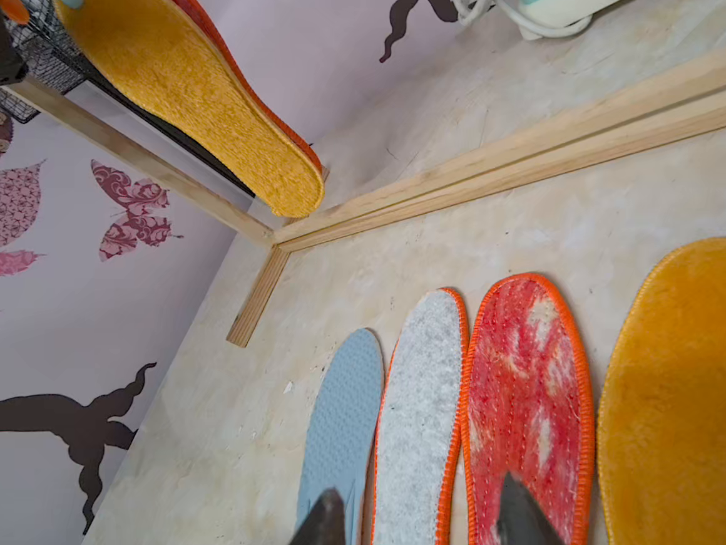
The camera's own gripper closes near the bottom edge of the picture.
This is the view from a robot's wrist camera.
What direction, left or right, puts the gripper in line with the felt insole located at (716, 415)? For the felt insole located at (716, 415), it's right.
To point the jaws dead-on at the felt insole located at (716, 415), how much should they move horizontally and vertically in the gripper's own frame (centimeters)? Shift 11.3 centimeters right and 3.1 centimeters down.
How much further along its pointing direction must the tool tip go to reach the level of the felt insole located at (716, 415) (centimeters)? Estimated 5.9 centimeters.
